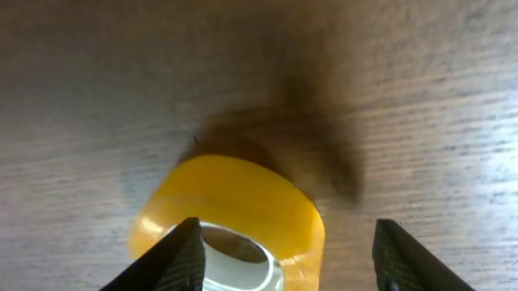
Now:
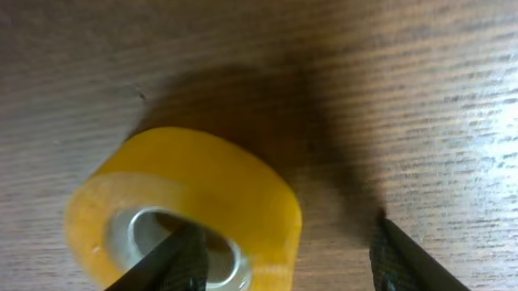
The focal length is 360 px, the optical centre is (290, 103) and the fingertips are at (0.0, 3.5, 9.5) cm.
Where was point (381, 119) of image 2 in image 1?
[392, 162]
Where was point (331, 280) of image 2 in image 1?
out of view
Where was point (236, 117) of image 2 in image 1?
[272, 155]
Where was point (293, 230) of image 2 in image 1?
[317, 241]
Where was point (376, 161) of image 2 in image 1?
[387, 196]
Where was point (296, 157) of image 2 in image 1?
[321, 190]
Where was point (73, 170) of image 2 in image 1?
[129, 196]
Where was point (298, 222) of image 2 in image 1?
[321, 235]
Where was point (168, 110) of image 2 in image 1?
[216, 149]
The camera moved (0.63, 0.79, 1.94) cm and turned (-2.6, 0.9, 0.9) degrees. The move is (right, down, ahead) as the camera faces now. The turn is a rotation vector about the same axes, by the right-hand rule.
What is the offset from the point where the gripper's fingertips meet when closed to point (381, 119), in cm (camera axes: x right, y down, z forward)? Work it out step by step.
Match in image 1: (392, 162)
Lens distortion: small
Without the rotation = (392, 162) rotated by (2.6, -0.9, -0.9) degrees = (386, 144)
Parallax in y = 144 - 119 = 25 px
Pixels from centre = 144 - 103 = 41 px
Depth = (focal length * move down - pixels from centre * move ahead) / parallax = (360 * 0.79 - 41 * 1.94) / 25 = (284.4 - 79.54) / 25 = 204.86 / 25 = 8.2 cm
Right of the camera = (x - centre x) * depth / focal length = (381 - 290) * 8.2 / 360 = 2.1 cm
Down from the camera = (y - centre y) * depth / focal length = (119 - 103) * 8.2 / 360 = 0.4 cm
Offset = (right, down, depth) - fingertips = (2.1, 0.4, 8.2) - (0.0, 3.5, 9.5) = (2.1, -3.1, -1.3) cm
Between the fingers? no
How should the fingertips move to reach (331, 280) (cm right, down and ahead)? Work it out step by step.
Match in image 1: out of view, so can't triangulate
Depth by eye ≈ 10.8 cm
Right of the camera = (x - centre x) * depth / focal length = (331 - 290) * 10.8 / 360 = 1.2 cm
Down from the camera = (y - centre y) * depth / focal length = (280 - 103) * 10.8 / 360 = 5.3 cm
Offset = (right, down, depth) - fingertips = (1.2, 5.3, 10.8) - (0.0, 3.5, 9.5) = (1.2, 1.8, 1.3) cm
Between the fingers? no
